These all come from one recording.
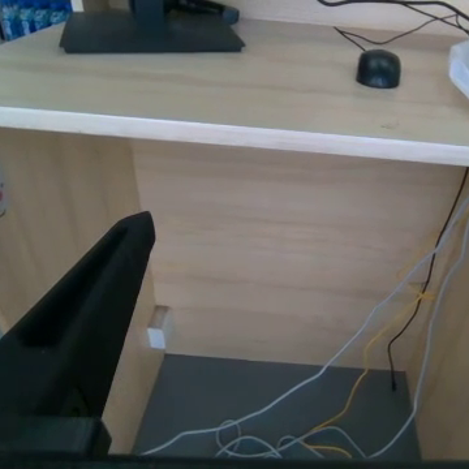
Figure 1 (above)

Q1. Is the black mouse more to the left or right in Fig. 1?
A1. right

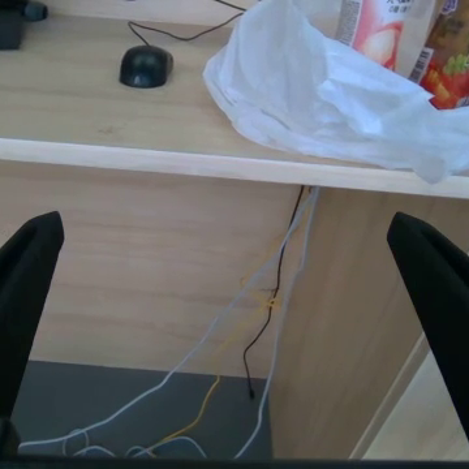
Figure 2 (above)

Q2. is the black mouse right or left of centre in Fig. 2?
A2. left

